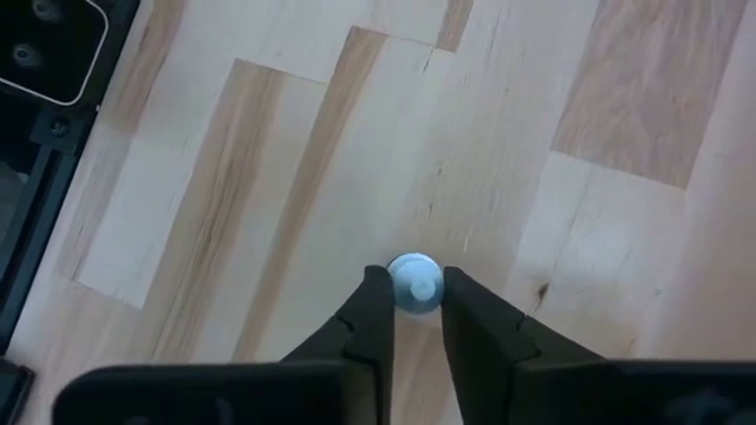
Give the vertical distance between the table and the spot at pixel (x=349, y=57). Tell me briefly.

Its height is 0.000m.

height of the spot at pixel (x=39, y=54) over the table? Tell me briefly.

Its height is 0.030m.

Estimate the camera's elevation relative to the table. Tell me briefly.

The camera is at 0.141m.

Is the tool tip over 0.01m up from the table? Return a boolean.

True.

